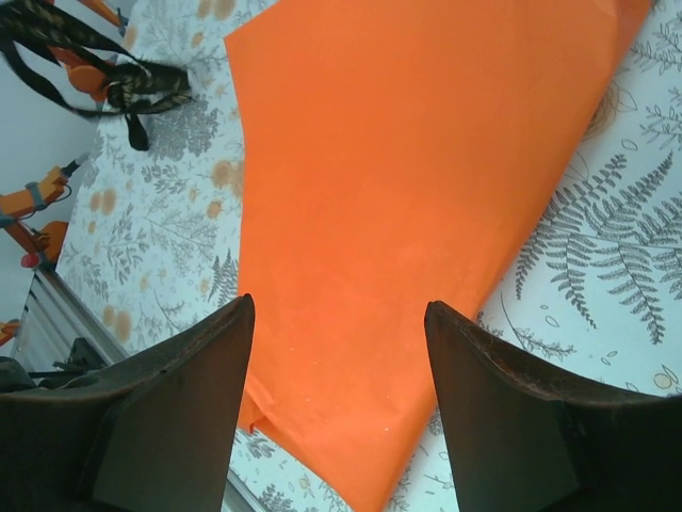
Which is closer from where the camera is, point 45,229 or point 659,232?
point 659,232

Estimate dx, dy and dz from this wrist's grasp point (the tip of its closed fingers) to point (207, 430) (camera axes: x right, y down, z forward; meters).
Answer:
(-0.031, 0.023, -0.049)

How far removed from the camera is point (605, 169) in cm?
24.0

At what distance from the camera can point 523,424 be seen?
0.225 ft

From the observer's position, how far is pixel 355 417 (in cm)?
28.1

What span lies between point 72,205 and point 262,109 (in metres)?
0.533

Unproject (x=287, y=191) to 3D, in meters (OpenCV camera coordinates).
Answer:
(-0.044, -0.050, 0.332)

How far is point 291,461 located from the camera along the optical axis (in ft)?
1.140

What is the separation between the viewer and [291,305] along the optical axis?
31.6 centimetres

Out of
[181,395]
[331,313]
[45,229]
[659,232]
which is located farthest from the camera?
[45,229]

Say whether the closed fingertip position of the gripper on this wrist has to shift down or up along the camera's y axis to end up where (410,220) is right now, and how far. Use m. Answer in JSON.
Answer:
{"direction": "up", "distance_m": 0.041}

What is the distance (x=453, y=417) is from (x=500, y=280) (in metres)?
0.155

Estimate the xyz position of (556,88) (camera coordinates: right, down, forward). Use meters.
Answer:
(0.119, -0.093, 0.232)

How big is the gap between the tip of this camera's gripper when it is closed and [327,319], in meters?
0.152

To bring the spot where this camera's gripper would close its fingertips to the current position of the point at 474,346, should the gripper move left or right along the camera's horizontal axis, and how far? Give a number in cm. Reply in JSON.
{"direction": "right", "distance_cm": 3.3}

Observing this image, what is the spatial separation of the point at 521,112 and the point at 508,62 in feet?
0.106

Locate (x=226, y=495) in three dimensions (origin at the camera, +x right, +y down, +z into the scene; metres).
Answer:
(-0.108, 0.224, 0.386)

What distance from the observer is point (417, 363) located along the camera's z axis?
10.30 inches

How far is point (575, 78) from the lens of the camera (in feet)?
0.753

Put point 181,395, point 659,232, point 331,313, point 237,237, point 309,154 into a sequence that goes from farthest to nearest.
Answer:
point 237,237, point 309,154, point 331,313, point 659,232, point 181,395

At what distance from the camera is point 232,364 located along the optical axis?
12.2 centimetres

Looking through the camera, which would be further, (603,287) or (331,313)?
(331,313)

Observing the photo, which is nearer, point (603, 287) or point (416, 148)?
point (603, 287)

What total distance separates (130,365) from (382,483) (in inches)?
9.26

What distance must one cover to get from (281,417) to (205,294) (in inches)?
7.10

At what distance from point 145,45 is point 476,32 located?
0.501 m

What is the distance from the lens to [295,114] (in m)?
0.331
